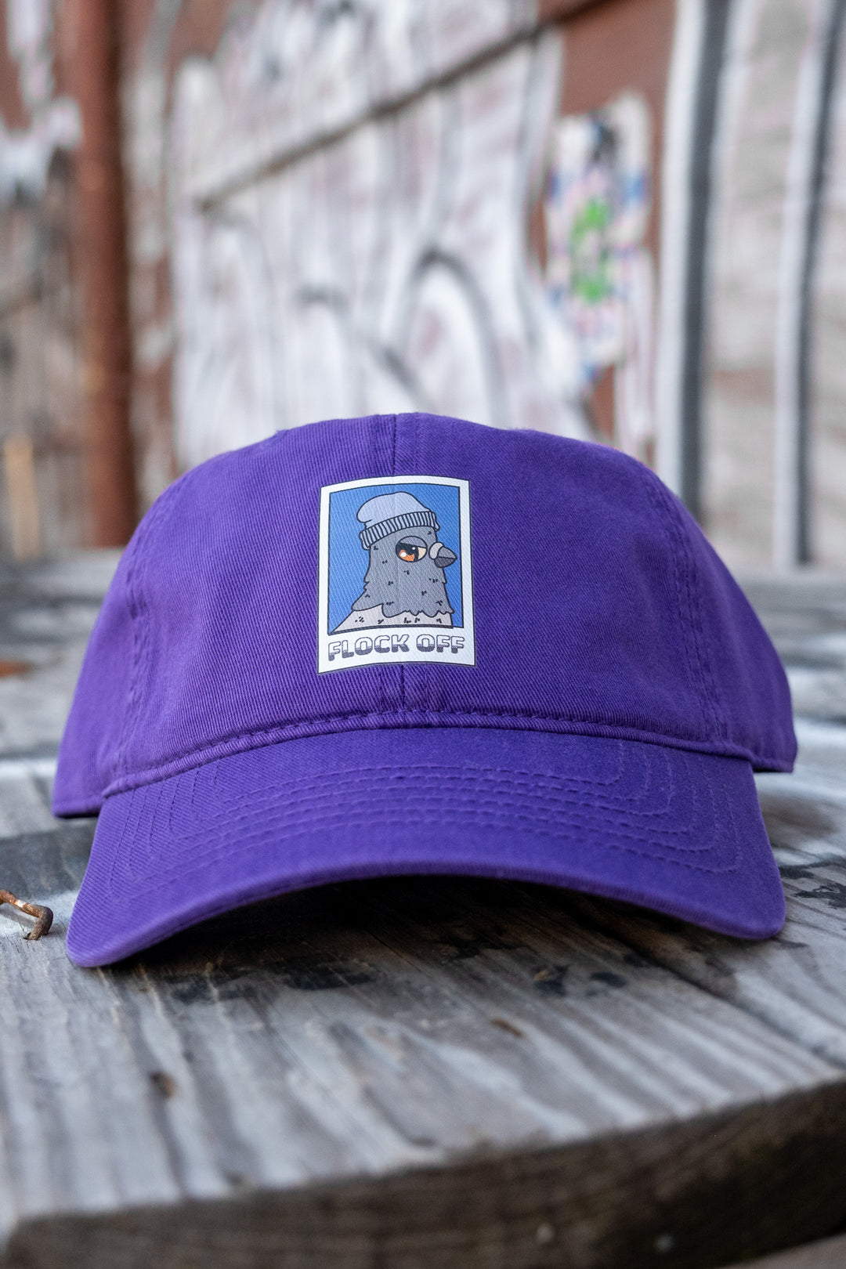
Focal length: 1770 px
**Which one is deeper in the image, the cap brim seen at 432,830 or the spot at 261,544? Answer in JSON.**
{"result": "spot at 261,544"}

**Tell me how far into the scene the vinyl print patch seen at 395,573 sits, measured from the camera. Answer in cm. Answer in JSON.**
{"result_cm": 45}

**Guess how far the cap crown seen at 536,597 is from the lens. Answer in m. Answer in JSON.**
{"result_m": 0.45}

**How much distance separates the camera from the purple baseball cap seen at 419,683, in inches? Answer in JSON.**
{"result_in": 17}

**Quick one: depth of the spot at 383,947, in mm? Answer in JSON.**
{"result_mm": 417}

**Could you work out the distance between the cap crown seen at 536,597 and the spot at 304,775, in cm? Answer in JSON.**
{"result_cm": 8}

